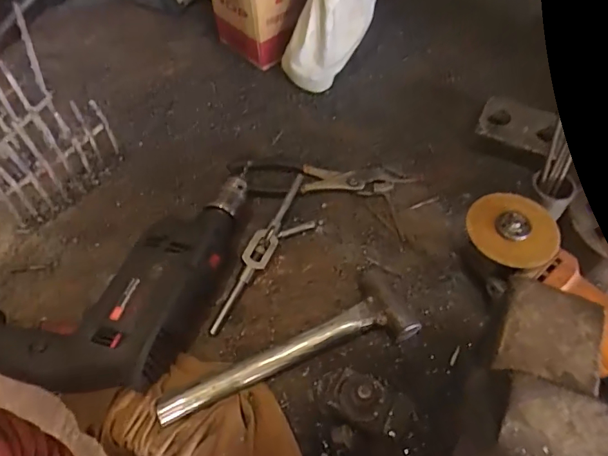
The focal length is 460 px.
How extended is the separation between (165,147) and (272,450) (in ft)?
1.28

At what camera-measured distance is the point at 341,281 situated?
1.599 ft

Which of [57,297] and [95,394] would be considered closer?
[95,394]

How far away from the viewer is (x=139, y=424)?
0.40 m

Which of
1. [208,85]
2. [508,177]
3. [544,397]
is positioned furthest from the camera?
[208,85]

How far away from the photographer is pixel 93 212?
531 millimetres

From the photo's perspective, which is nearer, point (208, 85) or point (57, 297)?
point (57, 297)

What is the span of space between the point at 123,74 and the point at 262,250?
0.31 meters

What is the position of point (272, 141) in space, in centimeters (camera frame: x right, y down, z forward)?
(-4.0, -10.9, 58.4)

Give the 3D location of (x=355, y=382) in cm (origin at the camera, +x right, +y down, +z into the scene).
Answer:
(4.0, 12.1, 36.0)

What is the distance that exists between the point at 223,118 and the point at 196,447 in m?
0.39

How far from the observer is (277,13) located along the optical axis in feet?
1.94

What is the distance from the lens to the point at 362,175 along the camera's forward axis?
0.55 meters

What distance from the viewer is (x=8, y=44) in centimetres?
62.7

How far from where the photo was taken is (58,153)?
0.50 meters

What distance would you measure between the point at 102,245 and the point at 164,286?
14.3 cm

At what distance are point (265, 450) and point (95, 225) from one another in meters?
0.32

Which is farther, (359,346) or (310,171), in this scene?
(310,171)

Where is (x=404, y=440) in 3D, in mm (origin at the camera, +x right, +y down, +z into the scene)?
(76, 160, 348)

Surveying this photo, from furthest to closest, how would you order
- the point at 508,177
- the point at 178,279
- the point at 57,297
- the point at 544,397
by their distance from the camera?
the point at 508,177
the point at 57,297
the point at 178,279
the point at 544,397

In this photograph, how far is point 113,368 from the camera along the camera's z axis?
1.263ft

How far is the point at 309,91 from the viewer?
625 millimetres

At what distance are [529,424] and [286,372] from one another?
0.24m
